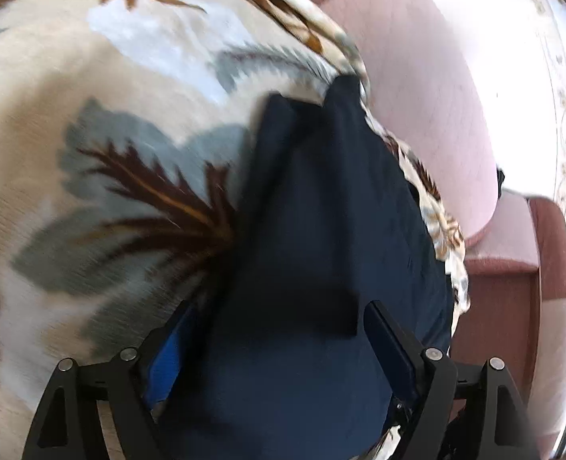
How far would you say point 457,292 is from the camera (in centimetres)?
46.7

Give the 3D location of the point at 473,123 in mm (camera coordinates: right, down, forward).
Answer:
(337, -194, 312)

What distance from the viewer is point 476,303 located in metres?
0.61

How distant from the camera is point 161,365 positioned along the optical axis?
0.07 meters

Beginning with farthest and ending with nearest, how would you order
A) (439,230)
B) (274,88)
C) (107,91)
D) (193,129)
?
(439,230) > (274,88) > (193,129) > (107,91)

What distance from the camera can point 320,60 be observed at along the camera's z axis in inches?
9.00

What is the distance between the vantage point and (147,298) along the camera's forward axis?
9.4 centimetres

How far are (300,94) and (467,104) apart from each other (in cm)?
32.7

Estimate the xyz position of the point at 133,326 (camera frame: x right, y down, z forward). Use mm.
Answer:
(-65, 41, 86)

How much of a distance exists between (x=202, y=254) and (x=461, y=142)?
17.50 inches

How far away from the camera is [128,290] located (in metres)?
0.09

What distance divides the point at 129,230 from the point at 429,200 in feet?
1.55

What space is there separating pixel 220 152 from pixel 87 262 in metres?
0.09

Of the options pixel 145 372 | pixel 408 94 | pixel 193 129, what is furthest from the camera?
pixel 408 94

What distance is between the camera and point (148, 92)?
10.3 cm

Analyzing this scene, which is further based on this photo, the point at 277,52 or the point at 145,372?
the point at 277,52

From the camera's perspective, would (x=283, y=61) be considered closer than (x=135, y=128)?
No

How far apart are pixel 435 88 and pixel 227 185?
349mm

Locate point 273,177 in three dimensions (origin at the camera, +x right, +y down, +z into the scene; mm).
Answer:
(-6, -30, 141)

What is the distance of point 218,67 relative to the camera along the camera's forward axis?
137mm

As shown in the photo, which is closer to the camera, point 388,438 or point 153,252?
point 153,252

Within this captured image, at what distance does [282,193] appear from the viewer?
129mm

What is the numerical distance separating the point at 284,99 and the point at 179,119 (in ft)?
0.29
